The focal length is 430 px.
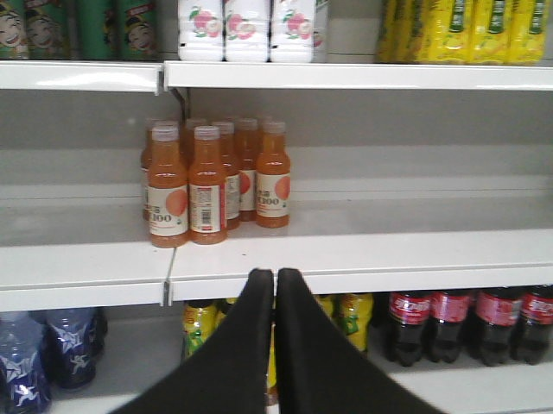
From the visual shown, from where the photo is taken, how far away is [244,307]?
0.09 meters

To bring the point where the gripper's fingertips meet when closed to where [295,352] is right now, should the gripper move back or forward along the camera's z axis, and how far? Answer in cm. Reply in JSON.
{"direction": "back", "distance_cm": 4.4}

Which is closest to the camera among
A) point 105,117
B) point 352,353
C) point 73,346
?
point 352,353

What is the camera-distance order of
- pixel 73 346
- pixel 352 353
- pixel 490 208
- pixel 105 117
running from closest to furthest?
pixel 352 353, pixel 73 346, pixel 105 117, pixel 490 208

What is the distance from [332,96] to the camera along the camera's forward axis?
0.89m

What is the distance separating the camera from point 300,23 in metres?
0.60

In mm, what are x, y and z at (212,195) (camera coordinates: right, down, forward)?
(-101, 2, 694)

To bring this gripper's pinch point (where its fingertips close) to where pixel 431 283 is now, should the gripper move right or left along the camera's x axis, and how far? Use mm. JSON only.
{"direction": "right", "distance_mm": 241}

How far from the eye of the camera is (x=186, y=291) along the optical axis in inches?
24.06

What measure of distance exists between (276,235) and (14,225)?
0.47 m

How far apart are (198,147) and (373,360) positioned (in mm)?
566

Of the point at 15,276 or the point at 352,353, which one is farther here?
the point at 15,276

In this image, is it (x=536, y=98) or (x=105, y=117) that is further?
(x=536, y=98)

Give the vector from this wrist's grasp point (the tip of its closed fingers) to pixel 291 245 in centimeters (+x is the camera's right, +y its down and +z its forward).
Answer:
(2.9, 5.8, 60.8)

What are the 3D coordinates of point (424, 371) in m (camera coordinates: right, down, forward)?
(0.301, 0.357, 0.867)

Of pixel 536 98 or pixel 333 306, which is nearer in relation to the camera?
pixel 333 306

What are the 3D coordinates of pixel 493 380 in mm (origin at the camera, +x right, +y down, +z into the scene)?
(431, 368, 848)

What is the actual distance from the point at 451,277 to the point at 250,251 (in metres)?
0.32

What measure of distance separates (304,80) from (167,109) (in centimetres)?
41.8

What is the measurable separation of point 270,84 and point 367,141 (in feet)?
1.50

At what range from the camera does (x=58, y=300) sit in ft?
1.93

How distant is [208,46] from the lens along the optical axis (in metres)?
0.59

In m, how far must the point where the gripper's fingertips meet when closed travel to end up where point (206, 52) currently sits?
0.54

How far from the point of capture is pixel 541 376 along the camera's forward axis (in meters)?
0.86

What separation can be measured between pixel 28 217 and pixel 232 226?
392 mm

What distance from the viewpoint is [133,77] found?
51.3 centimetres

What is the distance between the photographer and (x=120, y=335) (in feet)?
3.10
